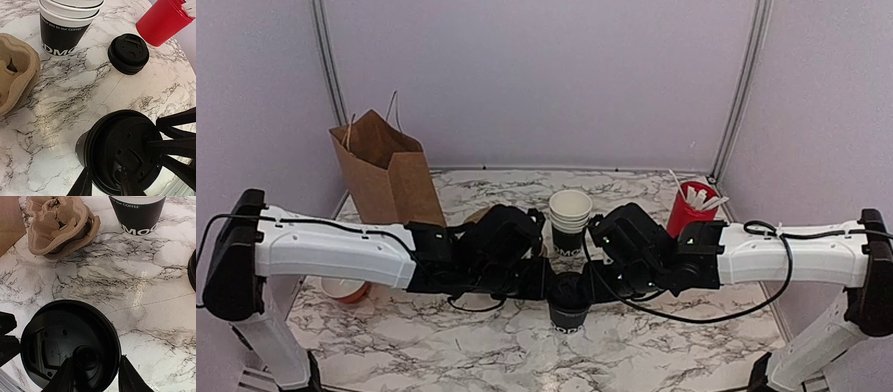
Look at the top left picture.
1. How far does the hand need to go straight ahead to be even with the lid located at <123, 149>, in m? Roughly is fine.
0.02 m along the approach axis.
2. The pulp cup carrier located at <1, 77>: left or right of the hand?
Left, no doubt.
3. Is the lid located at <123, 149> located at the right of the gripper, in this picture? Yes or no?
yes
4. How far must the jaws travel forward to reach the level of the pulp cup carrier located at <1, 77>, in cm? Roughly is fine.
That'd be 10 cm.
